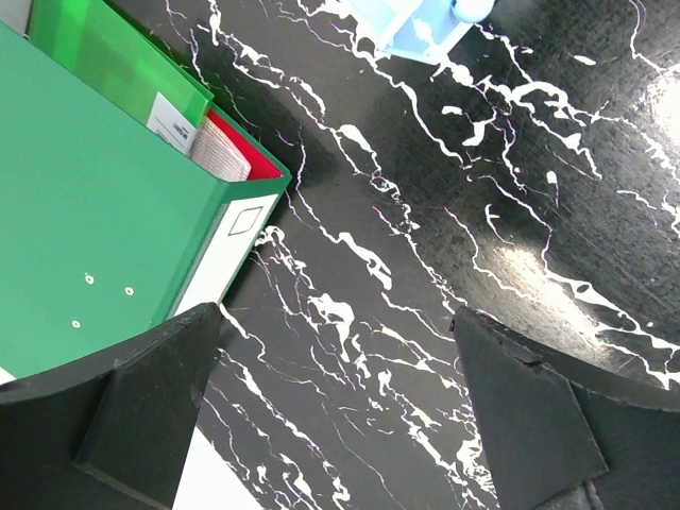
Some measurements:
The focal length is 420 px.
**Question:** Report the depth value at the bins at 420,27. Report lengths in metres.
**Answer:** About 0.19 m from the camera.

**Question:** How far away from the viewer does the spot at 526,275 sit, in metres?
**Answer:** 0.25 m or so.

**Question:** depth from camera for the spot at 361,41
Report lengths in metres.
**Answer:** Around 0.26 m.

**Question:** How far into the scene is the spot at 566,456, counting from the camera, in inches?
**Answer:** Depth: 3 in.

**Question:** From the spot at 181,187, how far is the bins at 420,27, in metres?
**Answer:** That's roughly 0.16 m.

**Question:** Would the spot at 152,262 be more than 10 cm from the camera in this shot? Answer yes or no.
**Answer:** Yes.

